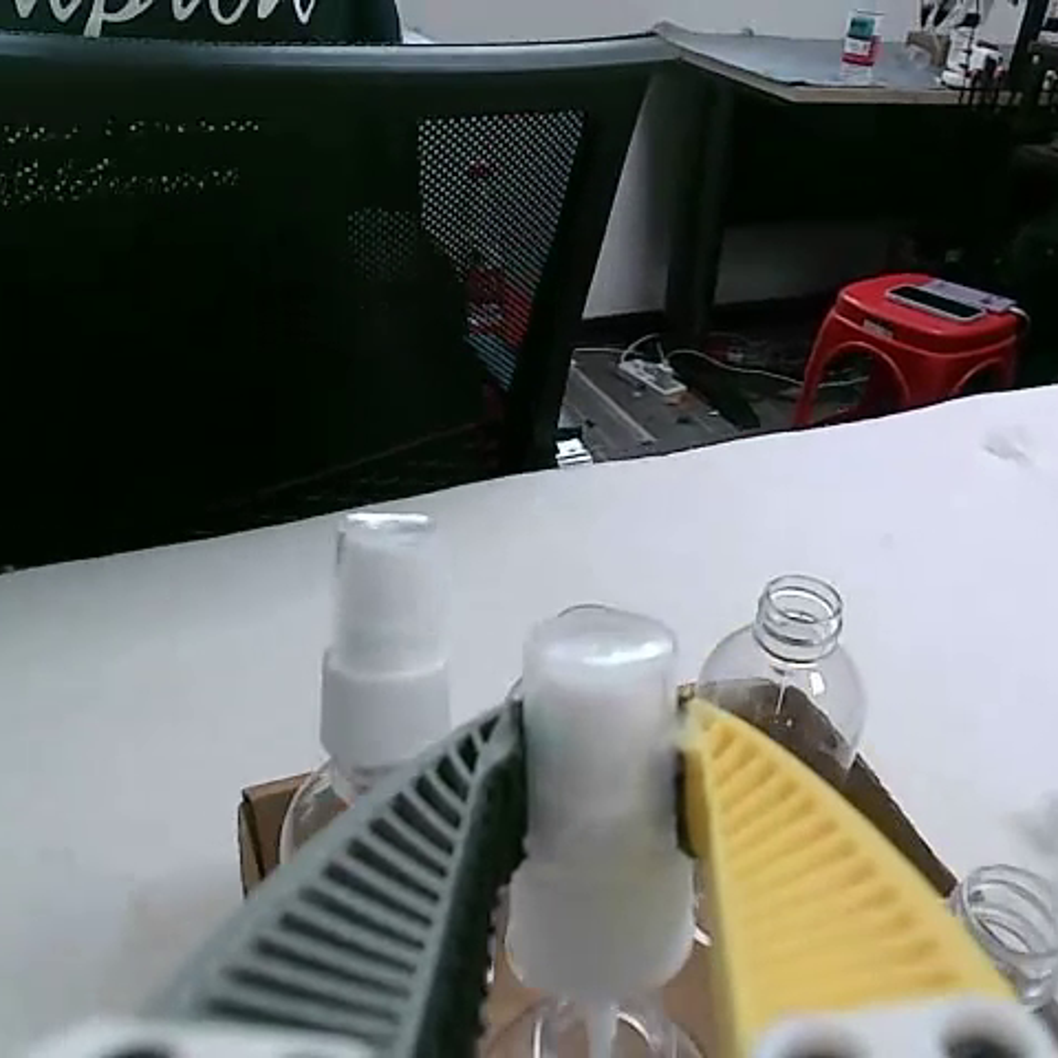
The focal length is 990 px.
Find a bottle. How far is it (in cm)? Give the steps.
Pixel: (386, 710)
Opposite edges: (322, 682), (448, 706)
Apparent span = sqrt((448 - 322)^2 + (706 - 682)^2) = 128 px
Real span: about 2.3 cm
Depth = focal length * real span / apparent span = 990 * 2.3 / 128 = 17.8 cm
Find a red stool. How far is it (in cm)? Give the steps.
Pixel: (929, 358)
Opposite edges: (809, 357), (1016, 323)
Apparent span = sqrt((1016 - 809)^2 + (357 - 323)^2) = 210 px
Real span: about 33.8 cm
Depth = focal length * real span / apparent span = 990 * 33.8 / 210 = 159.3 cm
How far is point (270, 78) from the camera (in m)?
0.37
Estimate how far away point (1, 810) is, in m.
0.29
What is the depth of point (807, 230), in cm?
230.2
